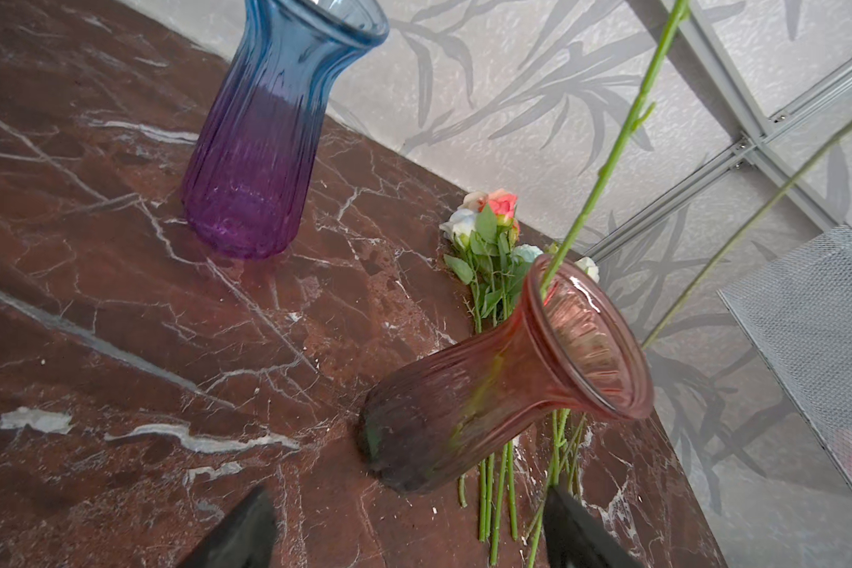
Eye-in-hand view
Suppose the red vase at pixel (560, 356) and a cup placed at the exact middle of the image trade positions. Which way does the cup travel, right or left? right
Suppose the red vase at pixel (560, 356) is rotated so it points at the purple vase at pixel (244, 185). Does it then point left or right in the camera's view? left
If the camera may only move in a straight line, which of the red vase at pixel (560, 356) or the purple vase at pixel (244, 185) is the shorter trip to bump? the red vase
